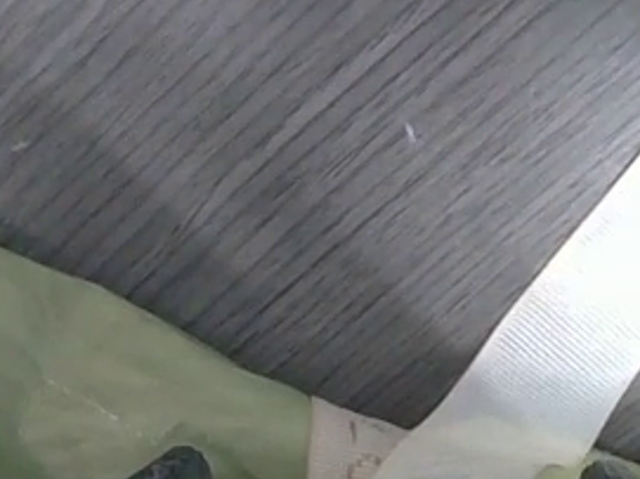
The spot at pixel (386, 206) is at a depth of 0.18 metres.
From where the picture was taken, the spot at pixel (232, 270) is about 0.18 metres away.
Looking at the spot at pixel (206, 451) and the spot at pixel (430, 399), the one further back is the spot at pixel (430, 399).
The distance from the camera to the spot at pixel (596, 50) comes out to 0.17 metres.
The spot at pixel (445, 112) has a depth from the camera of 0.17 metres.
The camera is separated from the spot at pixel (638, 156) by 0.17 metres.
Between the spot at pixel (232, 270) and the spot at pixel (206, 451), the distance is 0.04 metres.
